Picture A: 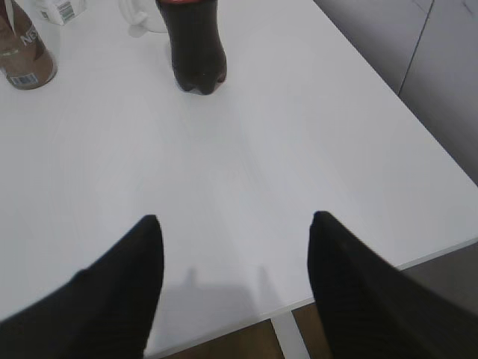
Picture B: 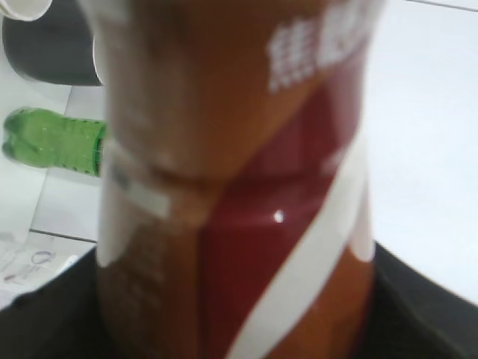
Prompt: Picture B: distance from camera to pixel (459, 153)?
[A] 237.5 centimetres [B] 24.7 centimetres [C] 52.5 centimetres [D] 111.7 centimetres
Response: C

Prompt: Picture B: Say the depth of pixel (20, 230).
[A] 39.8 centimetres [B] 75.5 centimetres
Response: A

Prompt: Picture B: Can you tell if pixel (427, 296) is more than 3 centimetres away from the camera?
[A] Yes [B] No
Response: A

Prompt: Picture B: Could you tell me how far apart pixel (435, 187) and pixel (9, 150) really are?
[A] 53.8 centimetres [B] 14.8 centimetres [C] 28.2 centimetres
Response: A

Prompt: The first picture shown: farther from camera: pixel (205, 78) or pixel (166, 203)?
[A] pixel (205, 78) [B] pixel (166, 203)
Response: A

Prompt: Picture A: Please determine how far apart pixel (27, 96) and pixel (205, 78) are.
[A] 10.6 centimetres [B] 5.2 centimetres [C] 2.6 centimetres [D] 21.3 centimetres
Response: D

